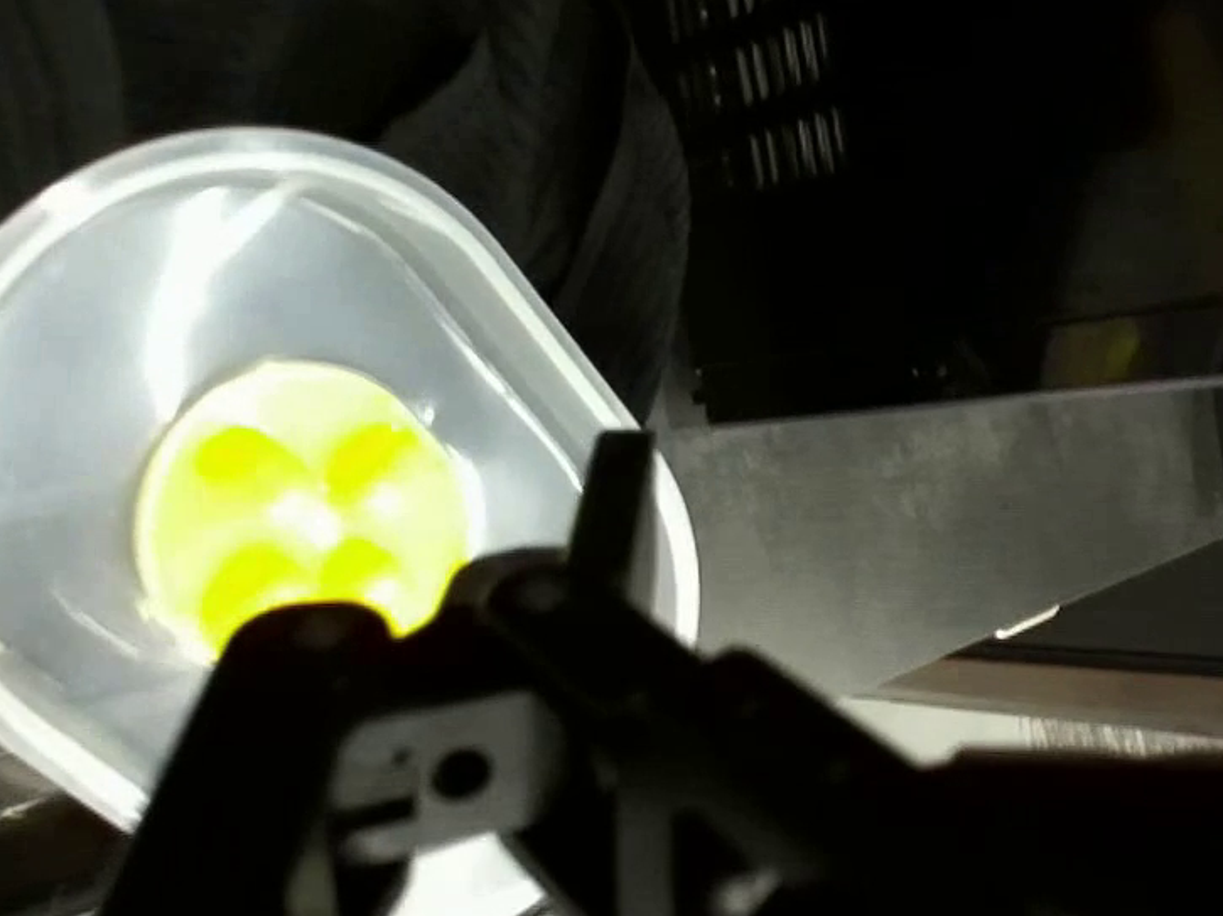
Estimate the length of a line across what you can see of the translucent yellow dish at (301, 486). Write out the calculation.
Physical span ≈ 10.6 cm
Edge pixels: (135, 524), (471, 481)
Span in pixels = √((471 - 135)² + (524 - 481)²) = 339 px
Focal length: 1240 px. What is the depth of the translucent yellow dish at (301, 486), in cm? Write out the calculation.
Distance from the camera = focal length · physical span / span in pixels = 1240 · 10.6 / 339 = 38.8 cm
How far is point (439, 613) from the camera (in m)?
0.121
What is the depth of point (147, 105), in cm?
32.1
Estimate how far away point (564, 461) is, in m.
0.437
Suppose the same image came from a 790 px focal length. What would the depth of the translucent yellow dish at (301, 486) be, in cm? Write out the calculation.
Distance from the camera = focal length · physical span / span in pixels = 790 · 10.6 / 339 = 24.7 cm
